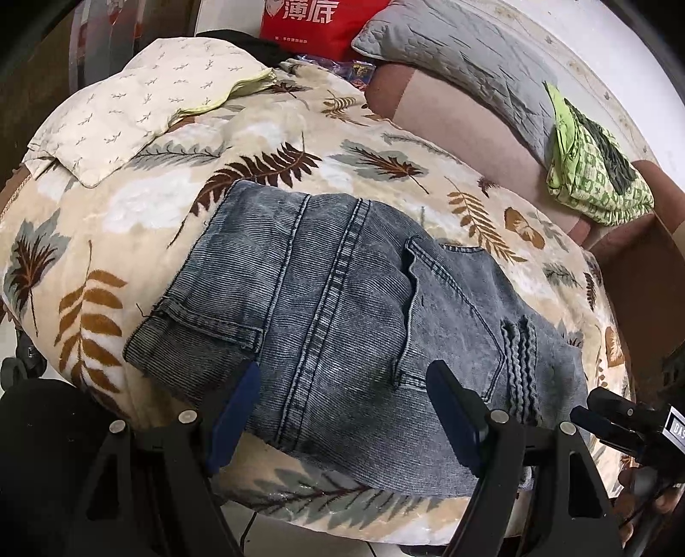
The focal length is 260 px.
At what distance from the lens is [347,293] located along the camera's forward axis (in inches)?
5.94

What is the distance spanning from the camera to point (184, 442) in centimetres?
5.6

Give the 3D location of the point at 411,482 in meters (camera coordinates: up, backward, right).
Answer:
(-0.097, -0.106, 0.036)

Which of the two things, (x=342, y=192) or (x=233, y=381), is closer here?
(x=233, y=381)

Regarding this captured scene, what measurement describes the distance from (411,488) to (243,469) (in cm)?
9.4

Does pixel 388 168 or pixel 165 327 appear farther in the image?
pixel 388 168

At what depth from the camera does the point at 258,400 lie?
108 millimetres

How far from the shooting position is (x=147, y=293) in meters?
0.136

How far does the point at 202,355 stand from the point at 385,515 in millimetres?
152

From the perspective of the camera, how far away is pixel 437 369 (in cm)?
10.0

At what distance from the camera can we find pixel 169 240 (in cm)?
16.2

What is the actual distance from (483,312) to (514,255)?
195 mm

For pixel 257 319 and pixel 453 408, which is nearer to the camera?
pixel 453 408

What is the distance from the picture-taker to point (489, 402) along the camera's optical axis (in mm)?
164

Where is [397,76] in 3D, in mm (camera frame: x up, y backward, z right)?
(525, -463, 138)

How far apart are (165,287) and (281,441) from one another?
11.5cm

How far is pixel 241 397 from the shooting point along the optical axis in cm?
8.5

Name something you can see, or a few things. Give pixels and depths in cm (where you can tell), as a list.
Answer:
- leaf-print blanket (128, 222): 15.6 cm
- grey quilted cushion (462, 55)
- red bag (321, 22)
- cream pillow (128, 111)
- green patterned cloth (590, 167)
